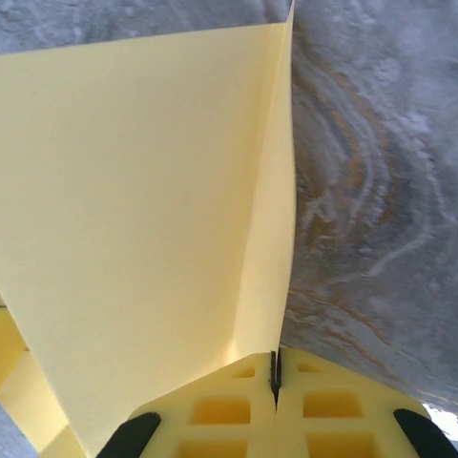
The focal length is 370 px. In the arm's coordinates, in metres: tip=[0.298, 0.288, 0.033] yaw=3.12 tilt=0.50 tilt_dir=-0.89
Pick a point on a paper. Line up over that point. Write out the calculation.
Paper: pixel (131, 180)
Spot straight below the gripper: (295, 345)
Error right in the picture ≈ -0.045 m
Error up in the picture ≈ 0.049 m
Picture right, in the arm's axes = (cos(yaw), sin(yaw)) = (cos(3.12), sin(3.12)) = (-1.000, 0.022)
Picture up, in the arm's axes = (-sin(yaw), cos(yaw)) = (-0.022, -1.000)
Move = error right × picture right + error up × picture up = -0.045 × (-1.000, 0.022) + 0.049 × (-0.022, -1.000) = (0.044, -0.050) m
New position = tip + move = (0.298, 0.288) + (0.044, -0.050) = (0.342, 0.238) m
Length of the move = √(0.044² + (-0.050)²) = 0.067 m
Lined up to begin with (within 0.02 m)? 0.067 ≥ 0.02, so no
